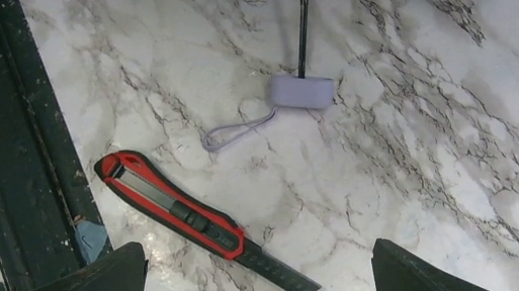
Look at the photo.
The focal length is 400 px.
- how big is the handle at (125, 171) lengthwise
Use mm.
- I'd guess 143 millimetres.
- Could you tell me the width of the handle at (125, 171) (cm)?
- Around 3.1 centimetres, I'd say.
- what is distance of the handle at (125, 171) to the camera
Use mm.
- I'd say 331 millimetres.
